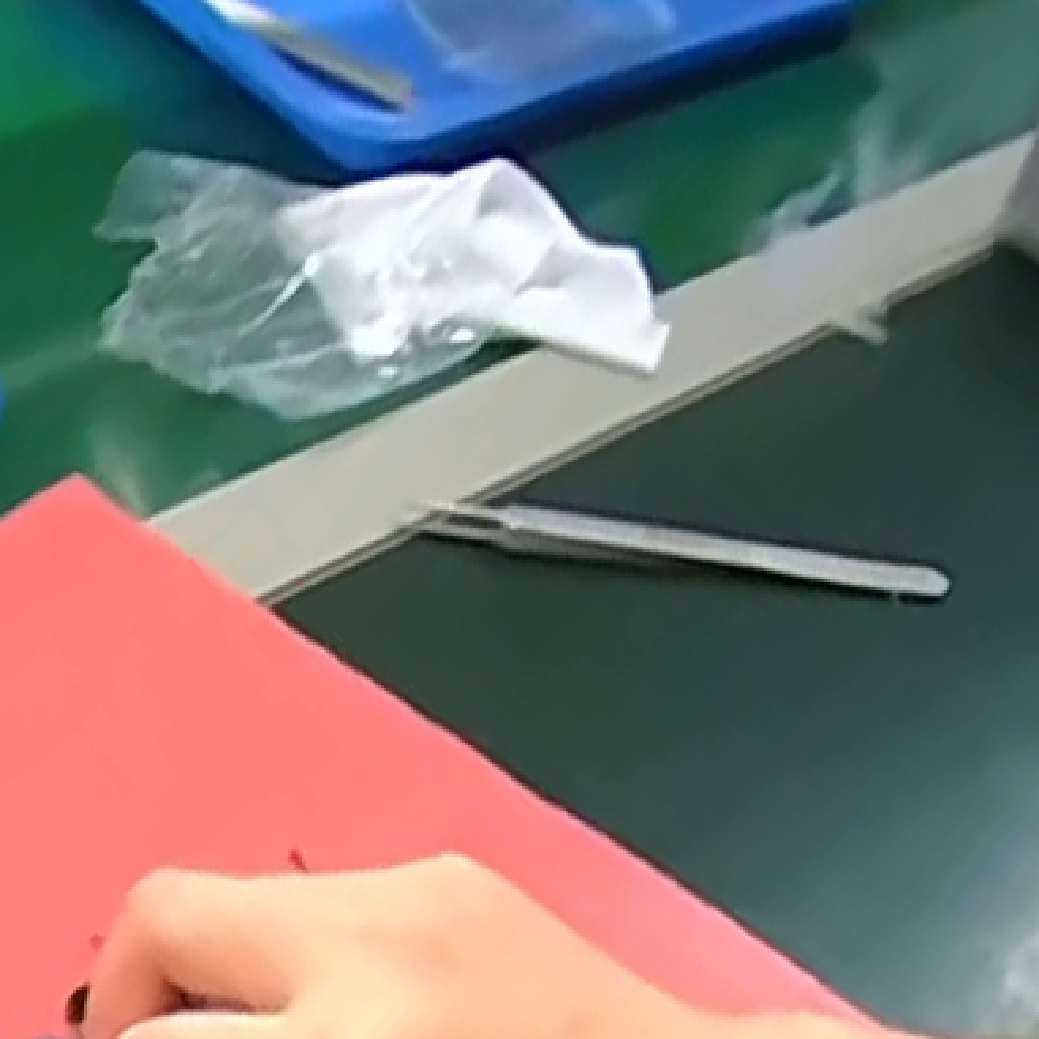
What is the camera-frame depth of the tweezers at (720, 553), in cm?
48.9
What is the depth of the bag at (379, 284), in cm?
56.0
